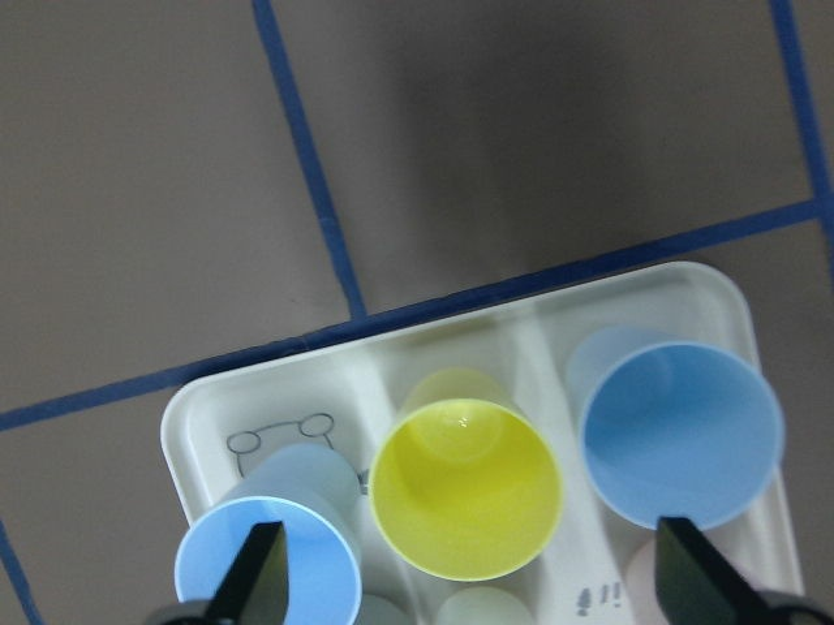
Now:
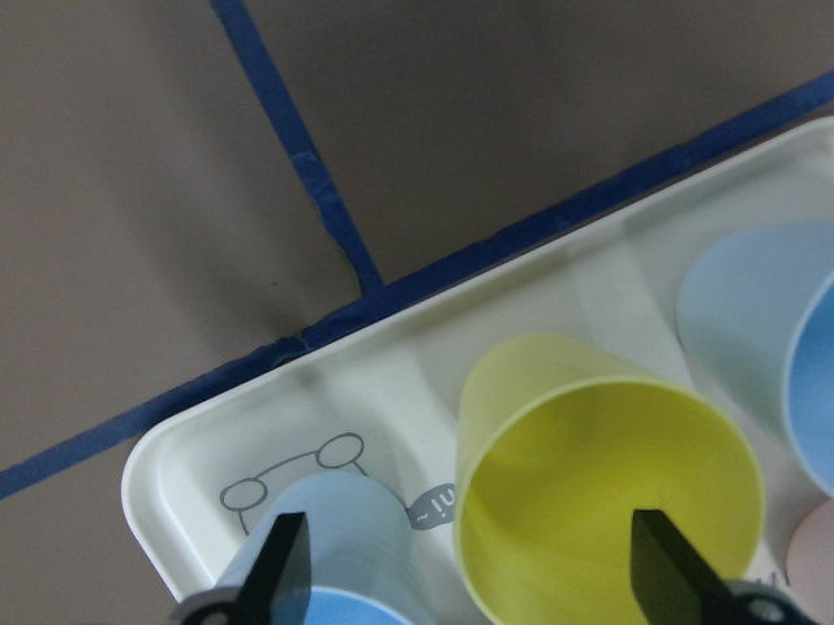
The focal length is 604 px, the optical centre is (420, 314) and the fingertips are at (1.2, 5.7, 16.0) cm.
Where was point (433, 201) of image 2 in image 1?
[407, 266]
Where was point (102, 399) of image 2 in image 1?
[160, 356]
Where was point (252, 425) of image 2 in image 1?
[258, 394]
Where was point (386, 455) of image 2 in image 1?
[347, 434]
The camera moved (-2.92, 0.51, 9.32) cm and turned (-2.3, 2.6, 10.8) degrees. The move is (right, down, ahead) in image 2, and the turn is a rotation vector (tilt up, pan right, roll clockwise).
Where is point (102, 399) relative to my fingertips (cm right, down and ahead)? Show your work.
In image 1: (160, 356)
Lens distortion: small
With the camera's turn undone = (160, 356) rotated by (2.3, -2.6, -10.8) degrees = (139, 384)
Disparity in x = 139 - 102 = 37 px
Pixels from centre = 139 - 420 = -281 px
Depth = (focal length · move right - pixels from centre · move ahead) / disparity = (604 · (-2.92) - (-281) · 9.32) / 37 = (-1763.68 - (-2618.92)) / 37 = 855.24 / 37 = 23.1 cm
Right of the camera = (x - centre x) · depth / focal length = (102 - 420) · 23.1 / 604 = -12.2 cm
Down from the camera = (y - centre y) · depth / focal length = (399 - 314) · 23.1 / 604 = 3.3 cm
From the fingertips = (right, down, depth) - fingertips = (-12.2, 3.3, 23.1) - (1.2, 5.7, 16.0) = (-13.4, -2.4, 7.1) cm
Is that point where the fingertips would close? no
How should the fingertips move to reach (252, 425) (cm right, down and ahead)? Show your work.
In image 1: (258, 394)
Lens distortion: small
With the camera's turn undone = (258, 394) rotated by (2.3, -2.6, -10.8) degrees = (245, 402)
Disparity in y = 402 - 425 = -23 px
Pixels from centre = 402 - 314 = 88 px
Depth = (focal length · move down - pixels from centre · move ahead) / disparity = (604 · 0.51 - 88 · 9.32) / (-23) = (308.04 - 820.16) / (-23) = -512.12 / (-23) = 22.3 cm
Right of the camera = (x - centre x) · depth / focal length = (252 - 420) · 22.3 / 604 = -6.2 cm
Down from the camera = (y - centre y) · depth / focal length = (425 - 314) · 22.3 / 604 = 4.1 cm
From the fingertips = (right, down, depth) - fingertips = (-6.2, 4.1, 22.3) - (1.2, 5.7, 16.0) = (-7.4, -1.6, 6.3) cm
Is that point where the fingertips would close? no
